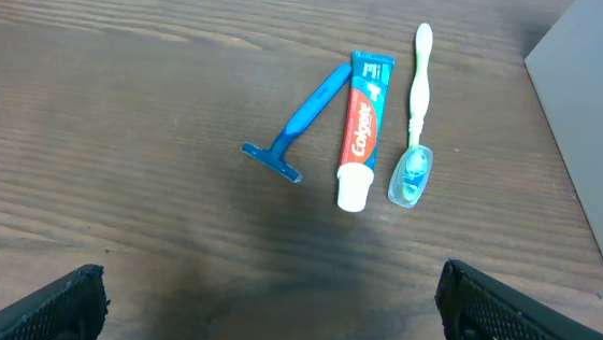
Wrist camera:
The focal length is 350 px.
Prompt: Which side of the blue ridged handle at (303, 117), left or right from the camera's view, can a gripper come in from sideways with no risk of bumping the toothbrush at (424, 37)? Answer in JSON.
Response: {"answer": "left"}

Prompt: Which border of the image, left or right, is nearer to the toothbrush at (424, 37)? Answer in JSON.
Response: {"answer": "right"}

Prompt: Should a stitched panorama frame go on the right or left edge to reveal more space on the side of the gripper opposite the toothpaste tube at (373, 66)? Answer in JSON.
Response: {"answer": "left"}

